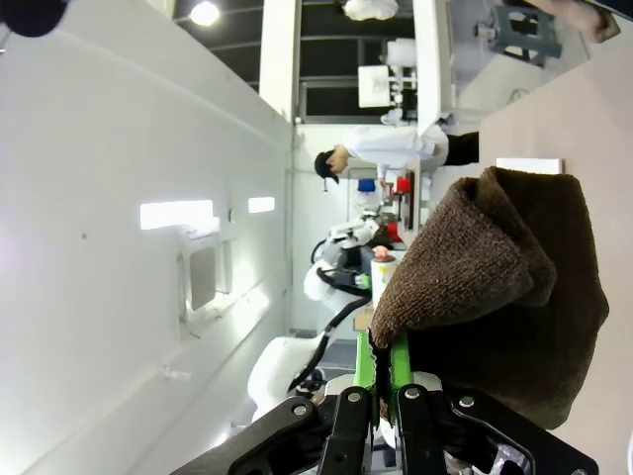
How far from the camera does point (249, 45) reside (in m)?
5.386

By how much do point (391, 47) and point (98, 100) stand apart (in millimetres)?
4054

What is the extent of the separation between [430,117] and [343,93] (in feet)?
15.293

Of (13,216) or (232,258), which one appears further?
(232,258)

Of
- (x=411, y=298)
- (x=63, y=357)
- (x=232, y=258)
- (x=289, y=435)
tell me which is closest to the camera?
(x=289, y=435)

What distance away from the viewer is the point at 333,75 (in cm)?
581.3

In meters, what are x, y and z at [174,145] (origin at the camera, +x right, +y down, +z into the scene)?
(-1.034, -0.774, 2.531)

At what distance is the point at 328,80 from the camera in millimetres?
5822

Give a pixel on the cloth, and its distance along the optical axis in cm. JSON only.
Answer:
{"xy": [494, 287], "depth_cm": 10.4}

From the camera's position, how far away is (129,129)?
6.460ft

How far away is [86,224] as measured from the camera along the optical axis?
167.0cm

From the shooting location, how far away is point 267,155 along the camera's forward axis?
15.720ft

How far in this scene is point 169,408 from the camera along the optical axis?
241.1 centimetres

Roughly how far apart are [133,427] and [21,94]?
2.022m

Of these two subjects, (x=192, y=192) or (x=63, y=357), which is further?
(x=192, y=192)

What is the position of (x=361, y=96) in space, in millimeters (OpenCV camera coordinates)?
(707, -2134, 4750)

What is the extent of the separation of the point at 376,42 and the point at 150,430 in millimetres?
6547

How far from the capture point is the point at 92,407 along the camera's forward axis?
5.300ft
